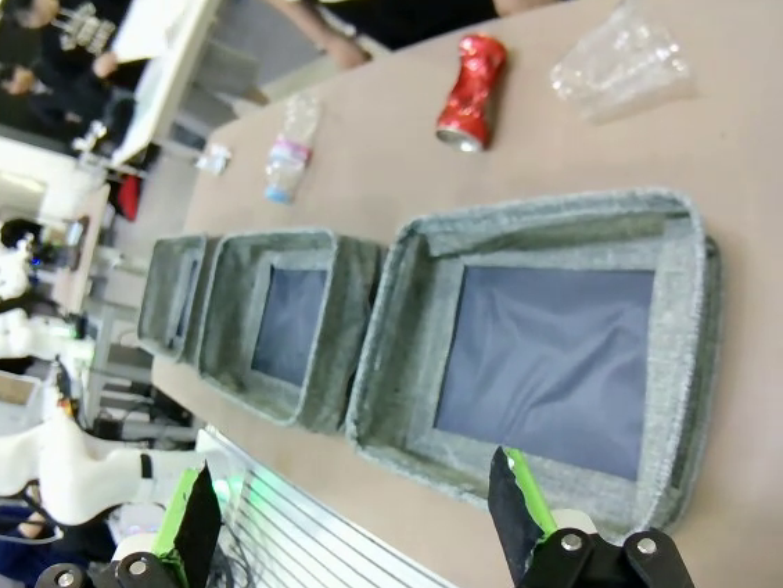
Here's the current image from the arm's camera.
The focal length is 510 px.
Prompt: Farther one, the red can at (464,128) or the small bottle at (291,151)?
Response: The small bottle

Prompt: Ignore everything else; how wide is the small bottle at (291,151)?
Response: About 57 millimetres

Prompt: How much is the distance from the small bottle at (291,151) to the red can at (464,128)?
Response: About 339 millimetres

